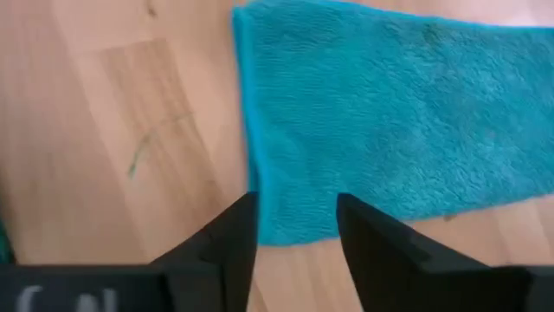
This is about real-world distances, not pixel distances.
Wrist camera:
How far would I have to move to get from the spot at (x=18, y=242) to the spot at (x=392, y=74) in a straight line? about 9.3 inches
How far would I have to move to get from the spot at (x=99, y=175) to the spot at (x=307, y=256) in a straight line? about 4.8 inches
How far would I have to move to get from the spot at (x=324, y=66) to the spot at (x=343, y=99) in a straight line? about 1.0 inches
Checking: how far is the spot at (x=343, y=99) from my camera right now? about 7.4 inches
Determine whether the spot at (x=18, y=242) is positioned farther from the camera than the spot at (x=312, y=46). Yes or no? no
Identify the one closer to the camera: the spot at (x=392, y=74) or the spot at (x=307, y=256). the spot at (x=307, y=256)
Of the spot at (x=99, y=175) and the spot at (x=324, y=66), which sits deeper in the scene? the spot at (x=324, y=66)
